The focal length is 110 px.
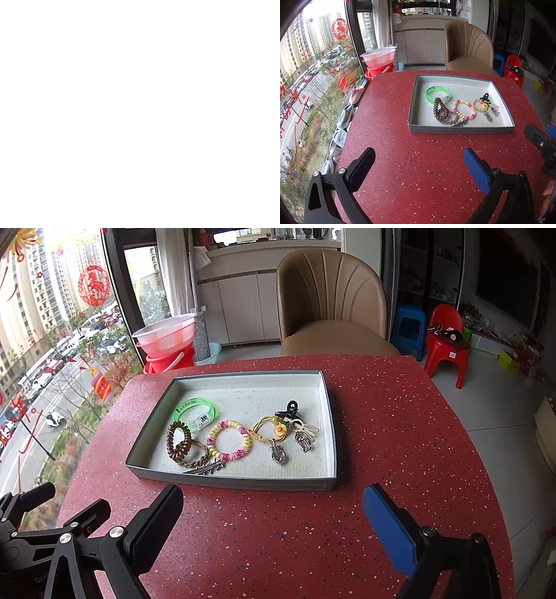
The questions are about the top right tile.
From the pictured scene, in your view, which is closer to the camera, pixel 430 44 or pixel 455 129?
pixel 455 129

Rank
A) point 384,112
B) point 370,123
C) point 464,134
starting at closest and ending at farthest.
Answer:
point 464,134 → point 370,123 → point 384,112

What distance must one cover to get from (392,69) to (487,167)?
1.18m

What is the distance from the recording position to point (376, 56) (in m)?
0.81

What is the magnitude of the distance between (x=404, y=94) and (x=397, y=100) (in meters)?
0.04

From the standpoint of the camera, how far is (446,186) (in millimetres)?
176

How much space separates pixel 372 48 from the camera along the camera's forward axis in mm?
1176

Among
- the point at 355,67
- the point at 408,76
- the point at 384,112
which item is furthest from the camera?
the point at 355,67

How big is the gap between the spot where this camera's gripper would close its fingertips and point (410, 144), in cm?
11.3

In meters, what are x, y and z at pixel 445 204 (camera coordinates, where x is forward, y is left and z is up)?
(0.151, -0.052, -0.170)

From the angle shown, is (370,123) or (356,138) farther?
(370,123)

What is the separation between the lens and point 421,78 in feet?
1.18

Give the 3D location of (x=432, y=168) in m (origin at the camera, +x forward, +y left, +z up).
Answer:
(0.201, -0.027, -0.105)

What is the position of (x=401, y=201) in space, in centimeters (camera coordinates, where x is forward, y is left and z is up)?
(15.9, 3.6, -16.5)

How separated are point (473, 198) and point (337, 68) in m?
1.16

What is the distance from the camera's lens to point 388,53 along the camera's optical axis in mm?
840

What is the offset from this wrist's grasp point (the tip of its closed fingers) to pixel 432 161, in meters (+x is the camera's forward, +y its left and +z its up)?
(0.081, -0.030, -0.057)

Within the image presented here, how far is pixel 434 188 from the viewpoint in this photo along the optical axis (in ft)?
0.57

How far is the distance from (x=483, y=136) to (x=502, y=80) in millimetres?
410

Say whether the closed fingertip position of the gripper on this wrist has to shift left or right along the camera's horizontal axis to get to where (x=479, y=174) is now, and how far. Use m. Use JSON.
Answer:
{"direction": "right", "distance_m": 0.050}

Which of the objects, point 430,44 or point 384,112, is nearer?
point 384,112

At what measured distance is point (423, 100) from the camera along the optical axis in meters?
0.32

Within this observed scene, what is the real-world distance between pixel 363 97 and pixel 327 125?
0.63 m

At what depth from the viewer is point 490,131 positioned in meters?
0.23

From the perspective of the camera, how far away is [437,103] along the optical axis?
0.852 ft

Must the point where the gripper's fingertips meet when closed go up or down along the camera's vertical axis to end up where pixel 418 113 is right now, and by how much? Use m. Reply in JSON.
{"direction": "up", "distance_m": 0.047}

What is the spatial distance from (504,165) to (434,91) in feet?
1.00
